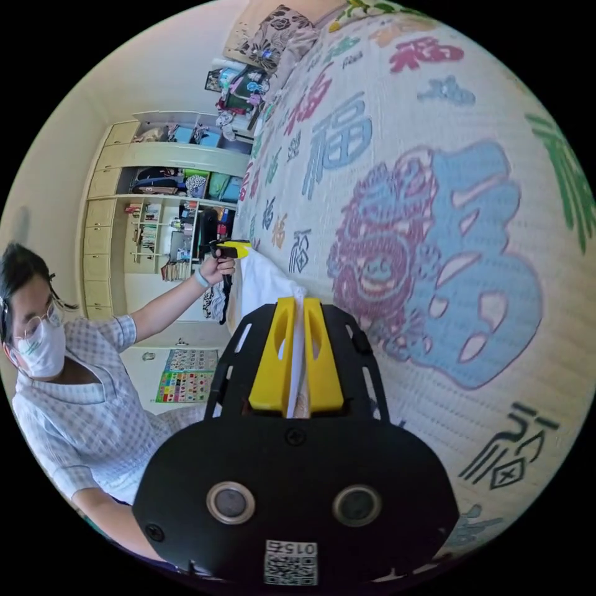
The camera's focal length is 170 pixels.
> Next: pixel column 153, row 393 or pixel column 450, row 346, which is closer to the camera?
Pixel column 450, row 346.
> How far away does pixel column 230, row 195 sit from the point where this was shot? Roughly is fine.
83in.
> In this picture, how far from the camera is pixel column 312, row 184? Roughly is fine.
8in.
> Compute the depth of pixel column 233, row 188 in camera coordinates. Roughly is fine.
82in.
